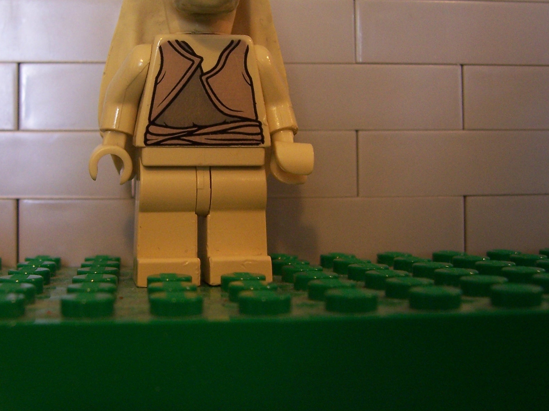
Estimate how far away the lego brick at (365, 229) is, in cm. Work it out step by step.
Endpoints: (267, 230), (464, 229)
Real span ≈ 3.0 cm
Span in pixels = √((464 − 267)² + (230 − 229)²) = 197 px
Focal length ≈ 860 px
Depth = focal length × real span ÷ span in pixels = 860 × 3.0 ÷ 197 = 13.1 cm
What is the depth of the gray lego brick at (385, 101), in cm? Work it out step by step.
Endpoints: (291, 96), (462, 96)
Real span ≈ 2.6 cm
Span in pixels = 462 − 291 = 171 px
Depth = focal length × real span ÷ span in pixels = 860 × 2.6 ÷ 171 = 13.1 cm
